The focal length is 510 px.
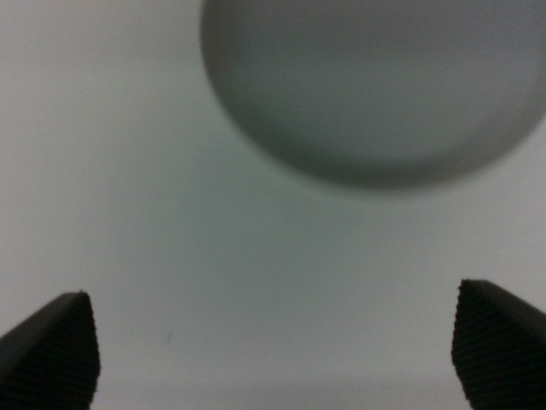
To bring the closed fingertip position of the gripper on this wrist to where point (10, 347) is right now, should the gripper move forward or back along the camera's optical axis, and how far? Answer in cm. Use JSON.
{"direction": "back", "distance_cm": 2.7}

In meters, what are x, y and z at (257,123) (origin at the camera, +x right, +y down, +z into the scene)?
(-0.008, -0.043, 0.272)

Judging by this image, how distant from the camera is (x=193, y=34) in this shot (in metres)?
0.280

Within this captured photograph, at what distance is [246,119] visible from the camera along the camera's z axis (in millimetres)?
273

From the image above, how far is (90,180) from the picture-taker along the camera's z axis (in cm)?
26.8

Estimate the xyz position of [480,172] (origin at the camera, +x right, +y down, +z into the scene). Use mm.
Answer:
(105, -16, 268)

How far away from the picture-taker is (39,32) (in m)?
0.280

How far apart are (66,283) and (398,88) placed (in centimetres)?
20.0

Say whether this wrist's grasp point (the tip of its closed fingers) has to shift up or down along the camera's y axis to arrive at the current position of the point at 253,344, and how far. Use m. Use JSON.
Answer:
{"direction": "down", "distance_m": 0.038}

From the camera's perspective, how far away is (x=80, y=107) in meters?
0.273

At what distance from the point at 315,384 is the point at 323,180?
103 mm

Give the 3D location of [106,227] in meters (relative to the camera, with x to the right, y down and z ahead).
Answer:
(-0.087, 0.012, 0.265)

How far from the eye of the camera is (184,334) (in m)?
0.259

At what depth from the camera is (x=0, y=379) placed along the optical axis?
8.2 cm

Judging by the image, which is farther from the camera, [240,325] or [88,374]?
[240,325]

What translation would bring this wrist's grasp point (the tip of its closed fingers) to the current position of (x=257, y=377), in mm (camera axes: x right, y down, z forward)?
(-10, 53, 138)

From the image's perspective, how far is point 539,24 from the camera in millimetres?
278

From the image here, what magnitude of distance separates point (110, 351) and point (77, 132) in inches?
4.55

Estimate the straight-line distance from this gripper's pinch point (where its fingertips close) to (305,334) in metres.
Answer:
0.145

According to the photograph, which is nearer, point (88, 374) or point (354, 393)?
point (88, 374)

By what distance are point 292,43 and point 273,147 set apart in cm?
5.8

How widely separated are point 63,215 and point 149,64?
0.093 metres

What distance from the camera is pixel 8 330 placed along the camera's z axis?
0.258 meters

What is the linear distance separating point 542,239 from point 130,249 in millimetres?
208
